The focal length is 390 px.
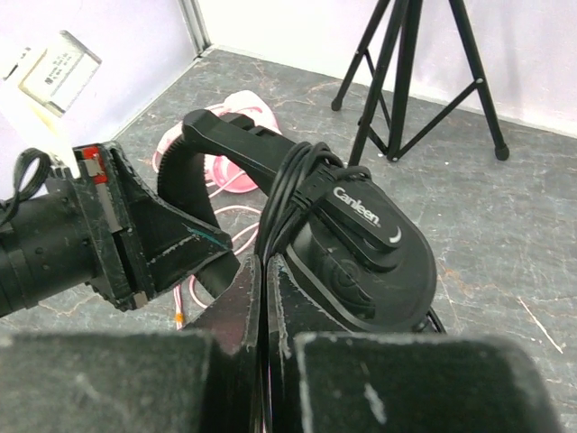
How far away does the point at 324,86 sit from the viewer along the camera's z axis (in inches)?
29.02

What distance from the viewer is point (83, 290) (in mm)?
543

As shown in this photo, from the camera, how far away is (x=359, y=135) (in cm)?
46.4

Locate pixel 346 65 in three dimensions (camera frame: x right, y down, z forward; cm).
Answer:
(10.9, -28.5, 74.1)

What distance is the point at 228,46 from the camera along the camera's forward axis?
0.864 meters

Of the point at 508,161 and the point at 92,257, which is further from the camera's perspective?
the point at 508,161

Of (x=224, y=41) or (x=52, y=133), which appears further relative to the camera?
(x=224, y=41)

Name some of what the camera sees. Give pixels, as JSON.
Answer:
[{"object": "thin black cable", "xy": [292, 185]}]

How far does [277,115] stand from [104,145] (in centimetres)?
52.2

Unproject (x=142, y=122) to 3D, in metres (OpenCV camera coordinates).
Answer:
(-0.285, -0.184, 0.746)

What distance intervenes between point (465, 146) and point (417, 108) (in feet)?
0.364

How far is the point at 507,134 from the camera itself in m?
0.612

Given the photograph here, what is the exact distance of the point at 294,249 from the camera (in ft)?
0.516

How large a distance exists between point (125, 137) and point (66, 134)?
0.575m

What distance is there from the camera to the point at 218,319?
8.4 centimetres

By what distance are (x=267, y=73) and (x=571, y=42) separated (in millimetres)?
491

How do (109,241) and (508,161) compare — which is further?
(508,161)

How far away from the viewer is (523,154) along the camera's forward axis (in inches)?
23.12
